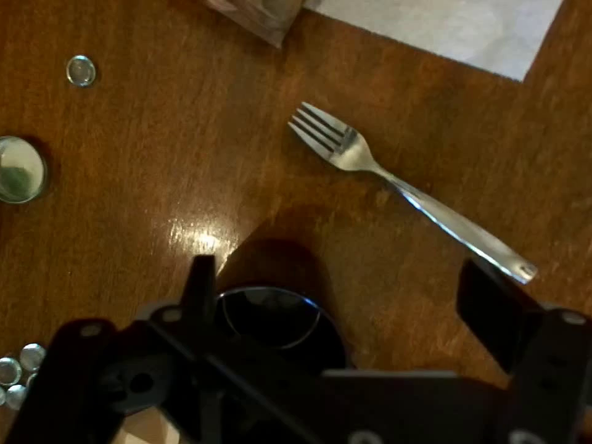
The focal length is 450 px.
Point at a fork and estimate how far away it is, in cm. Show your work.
Location: (443, 216)
Edge pixels: (293, 115), (536, 270)
Size in pixels = sqrt((536 - 293)**2 + (270 - 115)**2) = 288 px
Actual size ~ 17.8 cm
Distance = focal length * actual size / size in pixels = 450 * 17.8 / 288 = 27.8 cm
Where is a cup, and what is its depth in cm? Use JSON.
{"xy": [277, 311], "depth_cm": 28.8}
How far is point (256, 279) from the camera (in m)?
0.211
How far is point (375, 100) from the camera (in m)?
0.276
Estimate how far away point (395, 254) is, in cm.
29.1
